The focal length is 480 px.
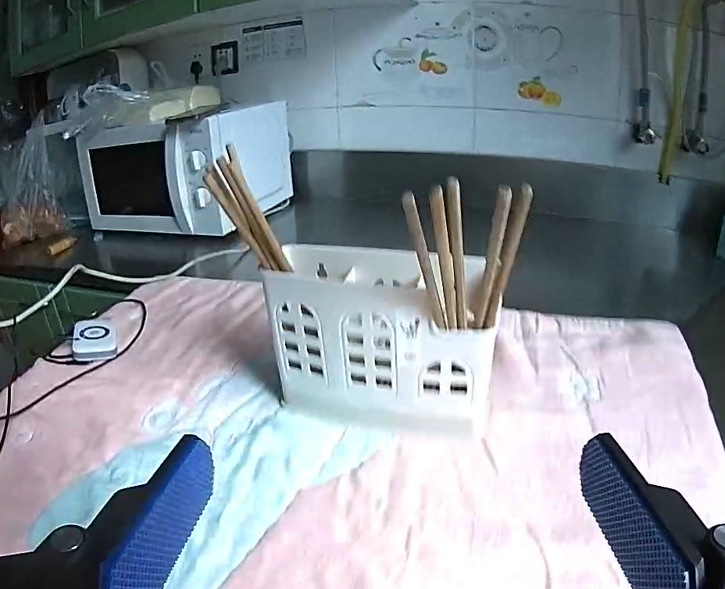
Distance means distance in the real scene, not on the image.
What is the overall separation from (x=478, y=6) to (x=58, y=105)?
117.9 cm

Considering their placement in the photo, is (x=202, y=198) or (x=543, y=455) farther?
(x=202, y=198)

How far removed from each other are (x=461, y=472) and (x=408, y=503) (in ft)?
0.174

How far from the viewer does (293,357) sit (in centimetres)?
42.2

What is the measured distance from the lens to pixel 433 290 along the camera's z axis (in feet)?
1.067

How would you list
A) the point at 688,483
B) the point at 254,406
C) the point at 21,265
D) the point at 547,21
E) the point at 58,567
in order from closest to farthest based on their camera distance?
the point at 58,567
the point at 688,483
the point at 254,406
the point at 547,21
the point at 21,265

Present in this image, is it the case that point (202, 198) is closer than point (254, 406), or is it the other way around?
point (254, 406)

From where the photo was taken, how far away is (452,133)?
1.060m

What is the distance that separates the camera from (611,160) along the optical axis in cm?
95.9

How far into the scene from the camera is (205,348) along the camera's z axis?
1.832 feet

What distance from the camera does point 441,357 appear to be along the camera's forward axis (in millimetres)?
372

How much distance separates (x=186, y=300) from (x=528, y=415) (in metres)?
0.495

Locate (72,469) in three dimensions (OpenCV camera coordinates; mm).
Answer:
(-275, 161, 371)

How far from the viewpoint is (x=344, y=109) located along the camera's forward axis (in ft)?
3.662

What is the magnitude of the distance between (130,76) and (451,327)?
46.73 inches

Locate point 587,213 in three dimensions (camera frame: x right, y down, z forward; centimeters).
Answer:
(51.6, -19.0, 101.2)

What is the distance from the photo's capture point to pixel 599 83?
89.6 centimetres

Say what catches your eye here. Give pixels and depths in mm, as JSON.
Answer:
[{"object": "white microwave", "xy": [184, 171], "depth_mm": 887}, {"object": "white utensil holder", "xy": [383, 358], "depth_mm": 386}]
